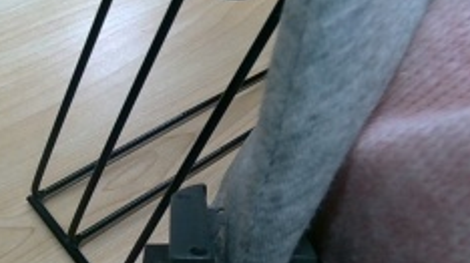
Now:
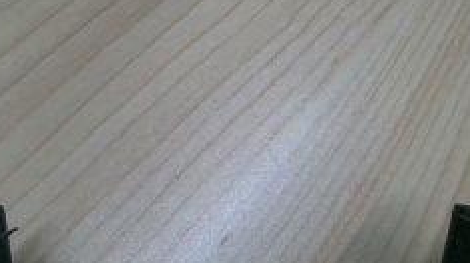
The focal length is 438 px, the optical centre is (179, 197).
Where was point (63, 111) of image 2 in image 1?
out of view
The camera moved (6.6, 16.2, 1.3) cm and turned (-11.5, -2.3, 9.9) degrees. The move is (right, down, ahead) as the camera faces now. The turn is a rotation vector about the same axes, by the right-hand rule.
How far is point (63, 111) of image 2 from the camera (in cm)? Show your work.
Match in image 1: out of view, so can't triangulate
Estimated depth: about 12.0 cm
